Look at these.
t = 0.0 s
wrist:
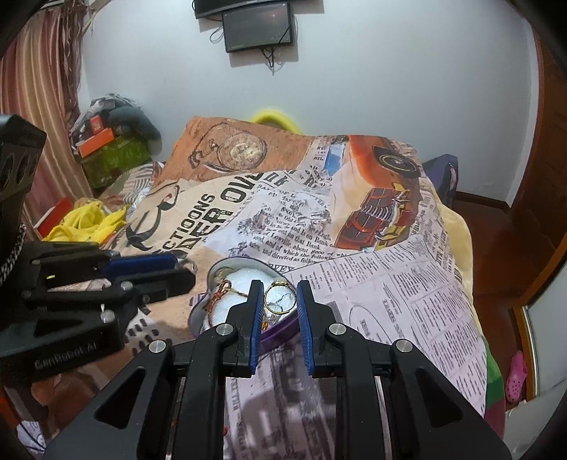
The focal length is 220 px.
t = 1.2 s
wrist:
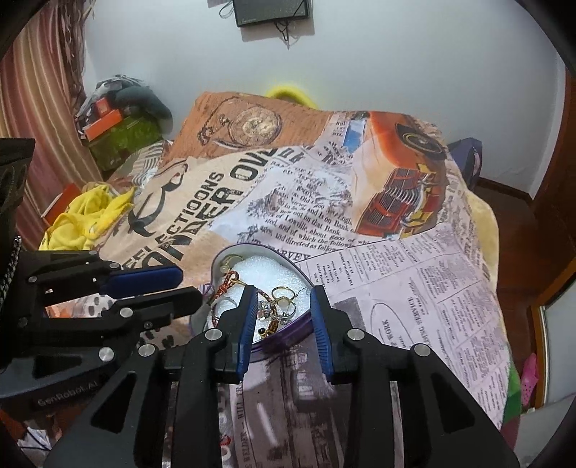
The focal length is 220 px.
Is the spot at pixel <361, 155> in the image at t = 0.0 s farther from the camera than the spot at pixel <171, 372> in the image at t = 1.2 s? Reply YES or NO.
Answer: YES.
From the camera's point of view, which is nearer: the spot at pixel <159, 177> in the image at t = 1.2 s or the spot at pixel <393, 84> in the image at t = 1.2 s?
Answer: spot at pixel <159, 177> in the image at t = 1.2 s
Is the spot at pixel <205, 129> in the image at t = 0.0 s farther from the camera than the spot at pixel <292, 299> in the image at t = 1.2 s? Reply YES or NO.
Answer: YES.
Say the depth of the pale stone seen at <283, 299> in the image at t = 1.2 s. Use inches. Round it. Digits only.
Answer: 7
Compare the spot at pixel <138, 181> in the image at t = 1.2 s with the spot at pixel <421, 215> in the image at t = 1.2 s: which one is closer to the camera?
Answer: spot at pixel <421, 215> in the image at t = 1.2 s
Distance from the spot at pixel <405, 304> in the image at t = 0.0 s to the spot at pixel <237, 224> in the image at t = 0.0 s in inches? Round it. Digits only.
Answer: 9
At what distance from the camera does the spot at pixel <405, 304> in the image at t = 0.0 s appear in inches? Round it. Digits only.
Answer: 7
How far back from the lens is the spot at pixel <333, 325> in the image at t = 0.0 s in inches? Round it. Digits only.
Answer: 3
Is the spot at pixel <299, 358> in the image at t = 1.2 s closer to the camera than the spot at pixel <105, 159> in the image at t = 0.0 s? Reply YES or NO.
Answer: YES.
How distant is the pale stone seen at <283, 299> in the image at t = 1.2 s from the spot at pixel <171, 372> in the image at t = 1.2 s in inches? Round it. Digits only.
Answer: 4
